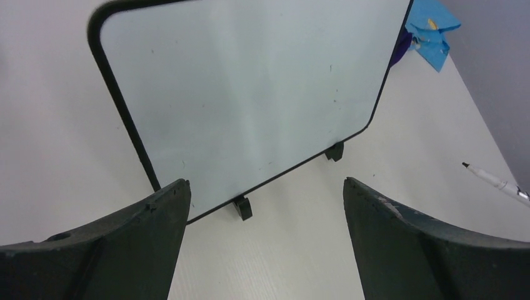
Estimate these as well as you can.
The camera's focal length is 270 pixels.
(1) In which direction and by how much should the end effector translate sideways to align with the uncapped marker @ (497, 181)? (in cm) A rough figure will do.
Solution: 20 cm right
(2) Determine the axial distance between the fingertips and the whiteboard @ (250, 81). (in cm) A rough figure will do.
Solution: 10 cm
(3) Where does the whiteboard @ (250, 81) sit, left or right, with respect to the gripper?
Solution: left
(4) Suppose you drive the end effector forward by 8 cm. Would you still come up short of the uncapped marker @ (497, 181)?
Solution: no
